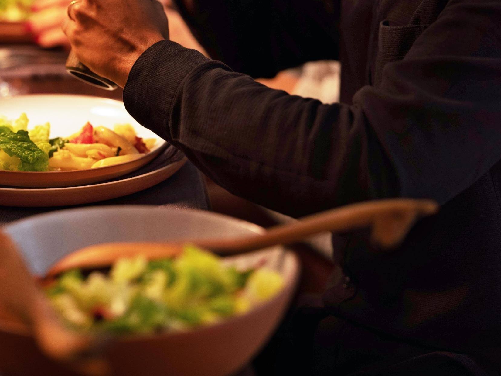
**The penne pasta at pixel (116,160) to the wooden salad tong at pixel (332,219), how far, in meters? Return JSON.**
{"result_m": 0.368}

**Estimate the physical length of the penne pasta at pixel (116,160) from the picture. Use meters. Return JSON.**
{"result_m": 0.053}

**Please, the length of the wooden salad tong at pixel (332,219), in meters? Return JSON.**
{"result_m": 0.256}

